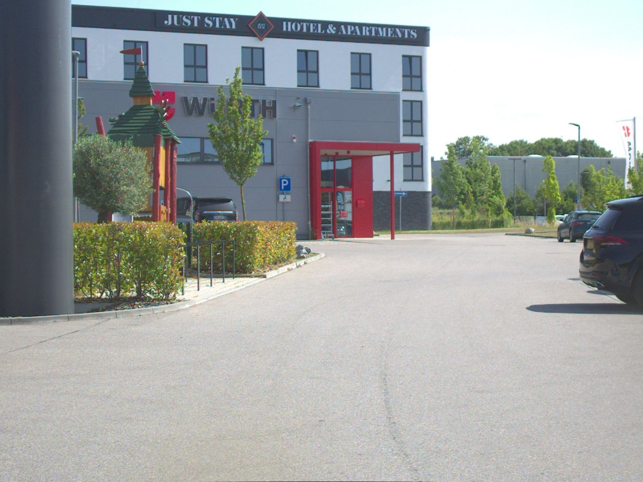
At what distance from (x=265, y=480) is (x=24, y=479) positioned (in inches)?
54.2

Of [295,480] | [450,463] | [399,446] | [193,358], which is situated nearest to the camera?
[295,480]

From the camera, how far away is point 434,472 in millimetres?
8198

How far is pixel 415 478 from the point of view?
26.4ft

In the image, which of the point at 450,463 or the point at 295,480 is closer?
the point at 295,480

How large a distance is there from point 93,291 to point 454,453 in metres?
13.5

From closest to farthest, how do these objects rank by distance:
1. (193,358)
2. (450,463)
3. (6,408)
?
(450,463) < (6,408) < (193,358)

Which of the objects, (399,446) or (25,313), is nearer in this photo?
(399,446)

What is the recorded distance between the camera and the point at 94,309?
66.0ft

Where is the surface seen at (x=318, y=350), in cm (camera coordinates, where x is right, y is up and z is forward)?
(-4, -116, 1470)

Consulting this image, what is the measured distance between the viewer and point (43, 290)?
18.5 meters

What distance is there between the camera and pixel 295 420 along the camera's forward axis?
10.2 metres

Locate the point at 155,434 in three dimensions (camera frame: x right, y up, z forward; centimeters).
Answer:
(-114, -132, 942)

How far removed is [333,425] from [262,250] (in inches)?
767

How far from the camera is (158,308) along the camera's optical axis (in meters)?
18.7

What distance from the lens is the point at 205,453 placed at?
8708 millimetres

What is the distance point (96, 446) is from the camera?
893cm

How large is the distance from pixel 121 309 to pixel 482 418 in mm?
10297

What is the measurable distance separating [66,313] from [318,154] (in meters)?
43.2

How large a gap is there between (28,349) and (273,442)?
6.06 meters

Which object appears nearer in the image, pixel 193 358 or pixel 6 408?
pixel 6 408

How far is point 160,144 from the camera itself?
33.8 m

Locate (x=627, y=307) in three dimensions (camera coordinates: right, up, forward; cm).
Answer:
(476, -102, 2148)
